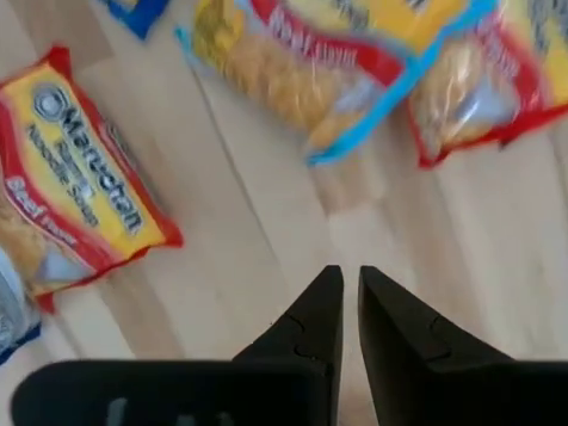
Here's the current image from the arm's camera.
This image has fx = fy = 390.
Query: Relative to where the hand is now, is the red-edged packet @ (x=48, y=190) left or right?
(A) left
(B) right
Result: A
Query: find the forward offset of the red-edged packet @ (x=48, y=190) from the fingertips along the gripper's pointing direction
(A) 71 millimeters
(B) 127 millimeters
(C) 39 millimeters
Result: B
